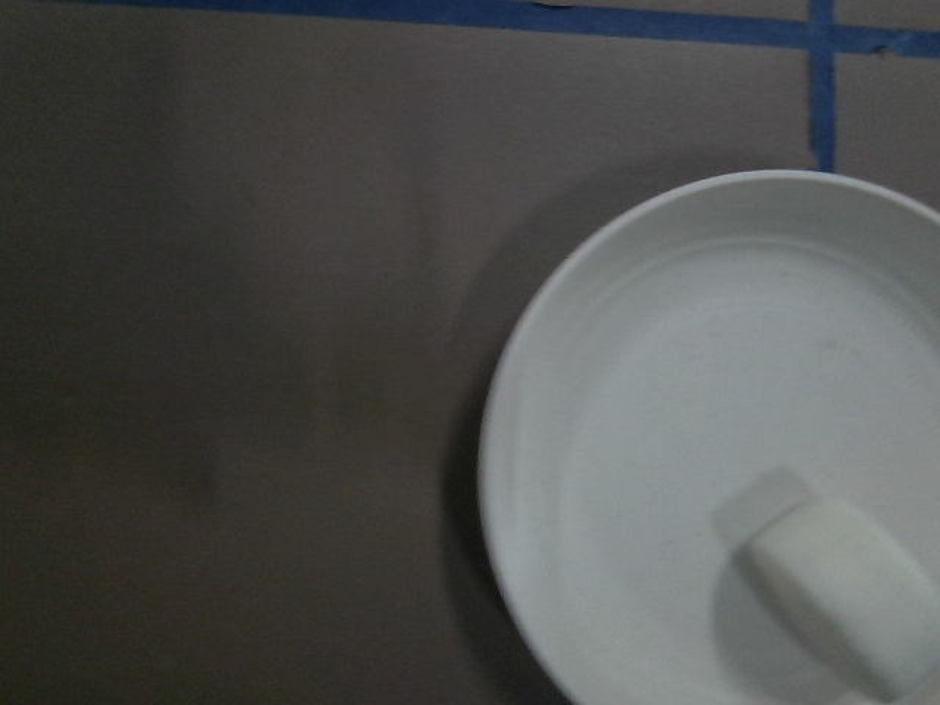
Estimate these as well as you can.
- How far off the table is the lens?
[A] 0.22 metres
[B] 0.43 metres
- [A]
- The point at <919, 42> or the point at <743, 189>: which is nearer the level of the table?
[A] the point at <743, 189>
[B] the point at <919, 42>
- [B]
